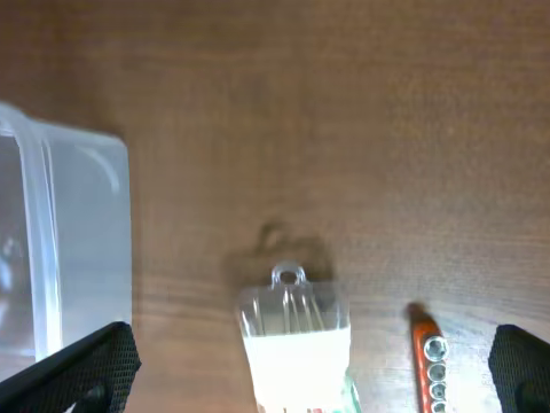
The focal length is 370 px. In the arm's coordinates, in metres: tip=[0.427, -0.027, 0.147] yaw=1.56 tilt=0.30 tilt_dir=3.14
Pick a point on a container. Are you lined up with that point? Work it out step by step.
Container: pixel (39, 242)
Spot straight below the gripper: (311, 227)
Gap right in the picture ≈ -0.114 m
Gap up in the picture ≈ 0.011 m (measured in the arm's xy plane; from this camera angle, the point appears below the landing spot)
Picture right, in the arm's axes = (cos(yaw), sin(yaw)) = (cos(1.56), sin(1.56)) = (0.011, 1.000)
Picture up, in the arm's axes = (-sin(yaw), cos(yaw)) = (-1.000, 0.011)
Move = gap right · picture right + gap up · picture up = -0.114 · (0.011, 1.000) + 0.011 · (-1.000, 0.011) = (-0.012, -0.114) m
Target = tip + move = (0.427, -0.027) + (-0.012, -0.114) = (0.415, -0.141) m
Distance to move = √((-0.012)² + (-0.114)²) = 0.115 m
Lined up (within 0.02 m)? 0.115 ≥ 0.02, so no
